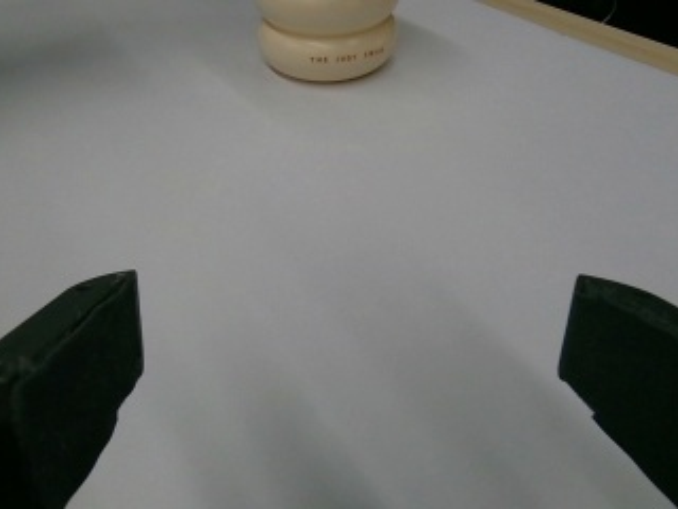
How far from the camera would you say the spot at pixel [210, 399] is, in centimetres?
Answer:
17.1 centimetres
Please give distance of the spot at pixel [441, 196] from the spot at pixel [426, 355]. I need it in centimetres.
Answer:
9.7 centimetres
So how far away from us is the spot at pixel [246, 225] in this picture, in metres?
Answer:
0.233 metres
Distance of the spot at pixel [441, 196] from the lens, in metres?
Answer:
0.250 metres
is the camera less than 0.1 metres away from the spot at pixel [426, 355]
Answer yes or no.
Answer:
no
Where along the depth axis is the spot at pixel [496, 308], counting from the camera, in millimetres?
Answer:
201 millimetres
